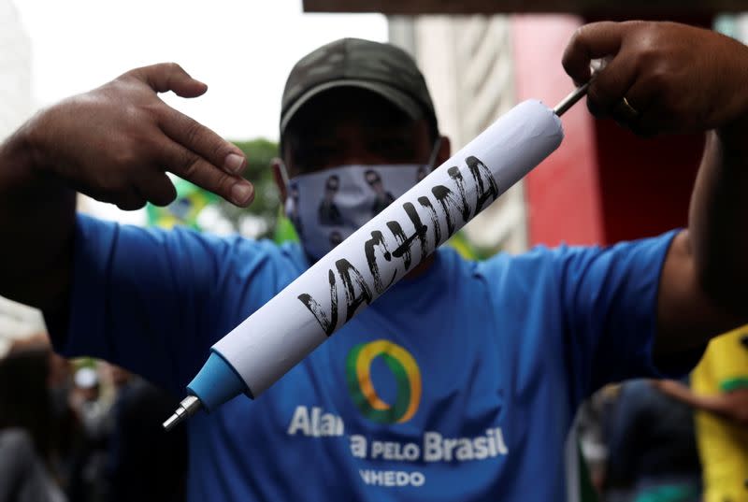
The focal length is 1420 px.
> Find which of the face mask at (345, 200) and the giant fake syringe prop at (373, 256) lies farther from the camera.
the face mask
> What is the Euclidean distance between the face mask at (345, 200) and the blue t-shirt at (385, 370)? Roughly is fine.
0.2 meters
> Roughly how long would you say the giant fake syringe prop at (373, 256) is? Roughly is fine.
0.5 meters
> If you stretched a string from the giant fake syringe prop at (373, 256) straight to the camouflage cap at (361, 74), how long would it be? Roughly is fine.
0.5 meters
